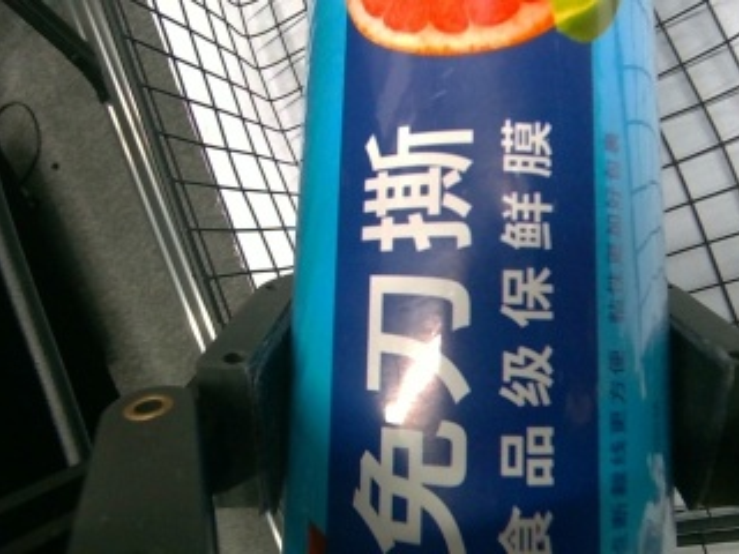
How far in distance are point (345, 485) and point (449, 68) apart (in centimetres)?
5.4

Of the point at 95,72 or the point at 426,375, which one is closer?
the point at 426,375

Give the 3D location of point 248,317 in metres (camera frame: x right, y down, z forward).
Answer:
(-0.020, 0.007, 0.084)

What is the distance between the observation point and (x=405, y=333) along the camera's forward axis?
6.1 centimetres

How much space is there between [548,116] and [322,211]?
0.032 metres

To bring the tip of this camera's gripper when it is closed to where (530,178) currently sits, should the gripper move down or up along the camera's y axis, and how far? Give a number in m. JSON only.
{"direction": "up", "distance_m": 0.019}

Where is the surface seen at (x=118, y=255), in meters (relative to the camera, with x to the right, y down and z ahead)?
(-0.637, -0.056, 1.336)

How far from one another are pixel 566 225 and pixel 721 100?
117mm

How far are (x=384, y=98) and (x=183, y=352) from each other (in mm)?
1306

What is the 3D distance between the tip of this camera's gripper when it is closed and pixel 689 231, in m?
0.084

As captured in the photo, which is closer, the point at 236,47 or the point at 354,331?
the point at 354,331

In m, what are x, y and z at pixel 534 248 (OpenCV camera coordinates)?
(0.020, -0.003, 0.059)

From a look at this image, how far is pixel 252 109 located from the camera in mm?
204

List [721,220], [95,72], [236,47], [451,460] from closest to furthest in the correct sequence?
[451,460] → [721,220] → [236,47] → [95,72]

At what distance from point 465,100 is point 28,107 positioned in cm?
171.0

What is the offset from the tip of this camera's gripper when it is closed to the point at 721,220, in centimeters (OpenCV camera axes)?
(8.3, -2.4, 2.5)

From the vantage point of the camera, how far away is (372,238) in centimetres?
6.4

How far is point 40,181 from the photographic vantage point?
4.736 feet

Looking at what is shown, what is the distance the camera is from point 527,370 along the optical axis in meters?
0.058

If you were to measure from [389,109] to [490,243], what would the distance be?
0.071 feet

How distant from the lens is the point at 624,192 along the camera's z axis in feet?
0.199

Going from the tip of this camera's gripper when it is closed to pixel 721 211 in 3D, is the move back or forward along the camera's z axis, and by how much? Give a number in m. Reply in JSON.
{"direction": "forward", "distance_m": 0.024}

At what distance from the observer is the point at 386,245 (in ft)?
0.207

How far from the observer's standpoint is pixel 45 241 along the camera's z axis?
1.439 meters

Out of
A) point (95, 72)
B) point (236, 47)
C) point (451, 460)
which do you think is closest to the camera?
point (451, 460)

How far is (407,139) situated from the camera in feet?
0.207

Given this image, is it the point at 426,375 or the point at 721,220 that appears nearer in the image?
the point at 426,375
